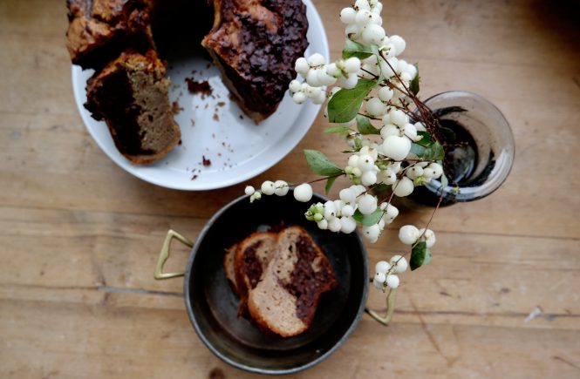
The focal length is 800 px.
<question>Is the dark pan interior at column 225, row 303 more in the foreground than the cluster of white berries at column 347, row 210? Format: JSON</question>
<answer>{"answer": false}</answer>
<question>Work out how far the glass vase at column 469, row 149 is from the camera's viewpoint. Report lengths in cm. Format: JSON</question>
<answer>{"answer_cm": 71.9}</answer>
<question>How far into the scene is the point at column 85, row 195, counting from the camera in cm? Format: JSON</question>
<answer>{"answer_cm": 81.2}</answer>
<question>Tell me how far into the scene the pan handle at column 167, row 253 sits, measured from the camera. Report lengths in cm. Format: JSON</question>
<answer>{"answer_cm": 73.4}</answer>
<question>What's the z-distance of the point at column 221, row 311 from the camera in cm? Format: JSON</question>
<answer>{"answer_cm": 79.7}</answer>
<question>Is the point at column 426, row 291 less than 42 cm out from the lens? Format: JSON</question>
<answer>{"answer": false}</answer>
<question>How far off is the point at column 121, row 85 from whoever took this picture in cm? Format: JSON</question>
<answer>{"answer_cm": 74.0}</answer>
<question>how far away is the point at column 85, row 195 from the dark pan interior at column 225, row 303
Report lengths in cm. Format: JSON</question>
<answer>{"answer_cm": 18.0}</answer>
